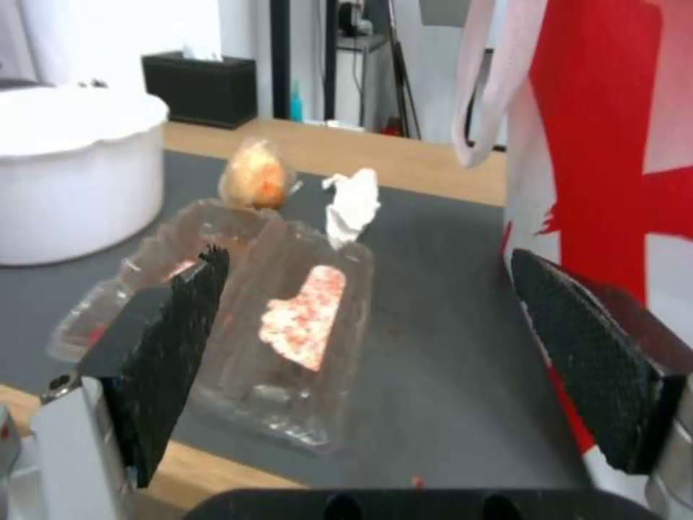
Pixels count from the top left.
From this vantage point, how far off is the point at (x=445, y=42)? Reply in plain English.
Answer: In this image, the depth of the point at (x=445, y=42) is roughly 255.2 cm.
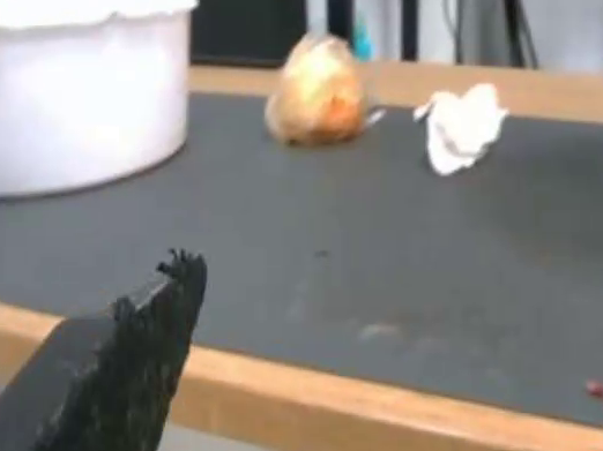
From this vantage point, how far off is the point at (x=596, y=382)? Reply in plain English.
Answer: In this image, the depth of the point at (x=596, y=382) is roughly 21.6 cm.
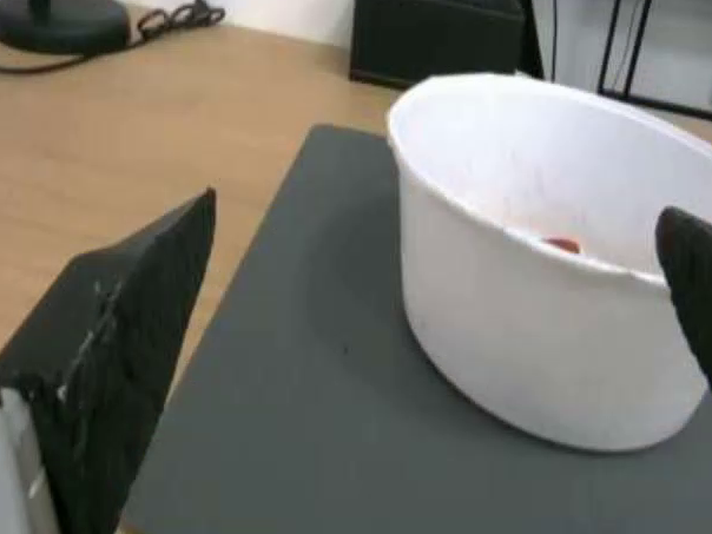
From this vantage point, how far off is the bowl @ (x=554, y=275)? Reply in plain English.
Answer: In this image, the depth of the bowl @ (x=554, y=275) is roughly 25.3 cm.
